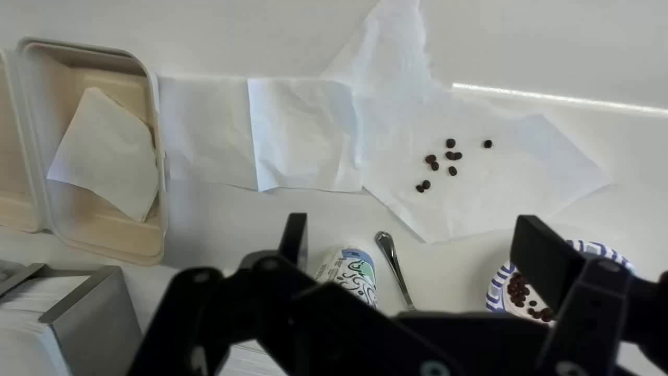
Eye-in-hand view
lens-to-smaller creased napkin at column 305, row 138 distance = 41.8 cm.
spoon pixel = column 393, row 261
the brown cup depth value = Not in this picture.
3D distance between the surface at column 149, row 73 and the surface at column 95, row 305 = 31.2 cm.
